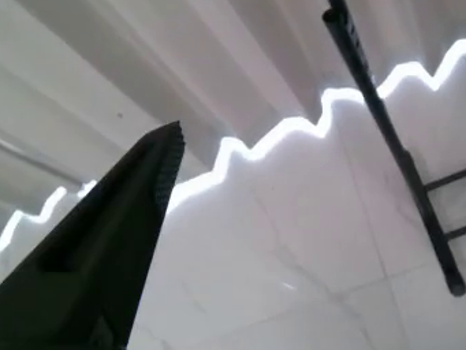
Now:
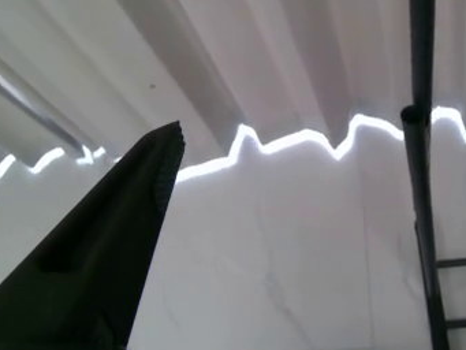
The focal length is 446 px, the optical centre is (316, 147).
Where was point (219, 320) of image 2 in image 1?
[242, 297]
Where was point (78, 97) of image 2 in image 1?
[60, 129]
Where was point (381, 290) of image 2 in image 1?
[382, 227]
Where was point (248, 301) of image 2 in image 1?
[264, 273]
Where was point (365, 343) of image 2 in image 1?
[379, 278]
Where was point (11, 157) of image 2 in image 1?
[18, 212]
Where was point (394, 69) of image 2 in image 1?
hidden
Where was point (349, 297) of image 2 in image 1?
[354, 242]
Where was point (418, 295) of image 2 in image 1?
[417, 222]
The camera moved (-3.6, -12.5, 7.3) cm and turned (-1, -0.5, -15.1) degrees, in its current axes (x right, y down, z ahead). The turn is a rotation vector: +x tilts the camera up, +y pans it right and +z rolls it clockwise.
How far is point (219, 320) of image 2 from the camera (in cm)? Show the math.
Match in image 1: (242, 297)
Lens distortion: small
Without the rotation = (242, 297) rotated by (1, 0.5, 15.1) degrees = (211, 265)
Disparity in y = 265 − 320 = -55 px
Pixels from centre = 265 − 147 = 118 px
Depth = (focal length × move down − pixels from centre × move ahead) ÷ disparity = (446 × (-12.5) − 118 × 7.3) ÷ (-55) = (-5575 − 861.4) ÷ (-55) = -6436.4 ÷ (-55) = 117.0 cm
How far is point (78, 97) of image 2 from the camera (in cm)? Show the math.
Match in image 1: (60, 129)
Lens distortion: small
Without the rotation = (60, 129) rotated by (1, 0.5, 15.1) degrees = (79, 56)
Disparity in y = 56 − 97 = -41 px
Pixels from centre = 56 − 147 = -91 px
Depth = (focal length × move down − pixels from centre × move ahead) ÷ disparity = (446 × (-12.5) − (-91) × 7.3) ÷ (-41) = (-5575 − (-664.3)) ÷ (-41) = -4910.7 ÷ (-41) = 119.8 cm
